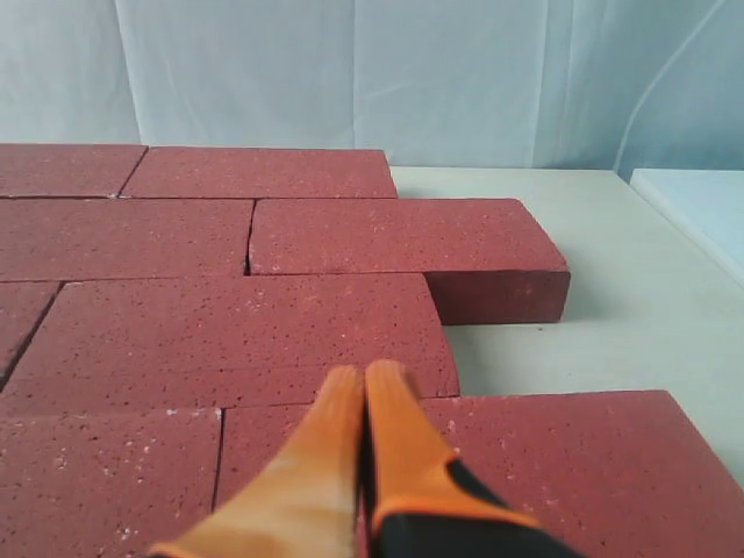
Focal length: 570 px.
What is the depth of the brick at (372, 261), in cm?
41.9
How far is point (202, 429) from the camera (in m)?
0.276
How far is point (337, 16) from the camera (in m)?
0.631
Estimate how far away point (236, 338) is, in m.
0.336
